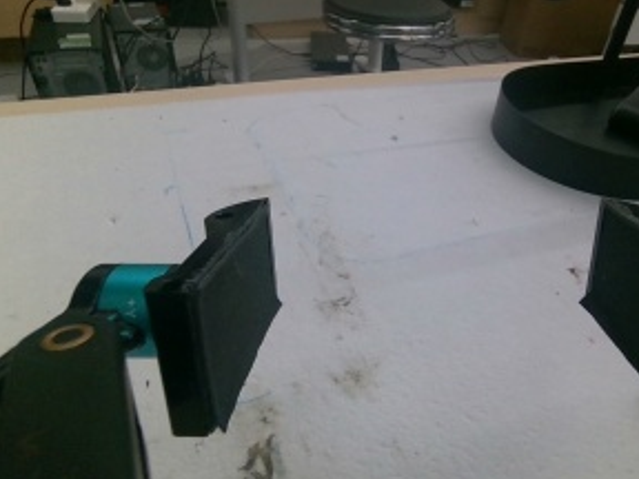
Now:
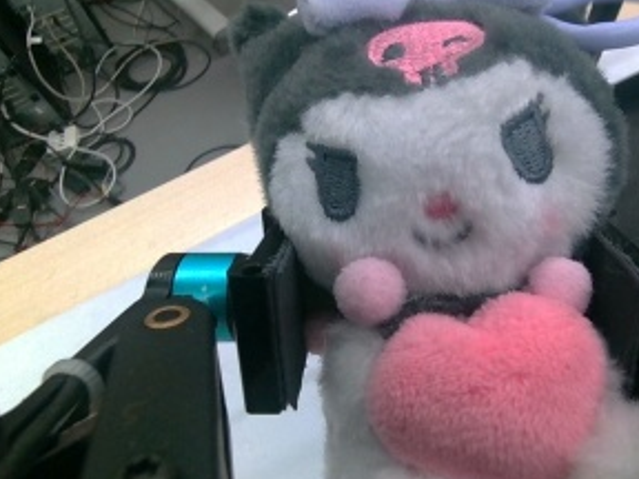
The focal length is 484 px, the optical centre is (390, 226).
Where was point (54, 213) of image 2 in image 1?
hidden
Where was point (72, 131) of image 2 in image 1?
hidden
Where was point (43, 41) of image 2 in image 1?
hidden
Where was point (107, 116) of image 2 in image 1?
hidden
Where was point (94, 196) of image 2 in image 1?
hidden
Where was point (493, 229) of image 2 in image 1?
out of view
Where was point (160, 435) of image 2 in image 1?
on the gripper
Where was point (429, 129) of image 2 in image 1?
out of view
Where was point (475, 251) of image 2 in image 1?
out of view
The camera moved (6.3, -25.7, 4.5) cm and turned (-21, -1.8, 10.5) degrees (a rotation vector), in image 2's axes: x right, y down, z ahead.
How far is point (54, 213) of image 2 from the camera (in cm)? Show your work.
Match in image 1: hidden, so can't triangulate
Depth: about 114.7 cm
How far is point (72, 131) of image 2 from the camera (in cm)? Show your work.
Match in image 1: hidden, so can't triangulate
Depth: about 121.8 cm
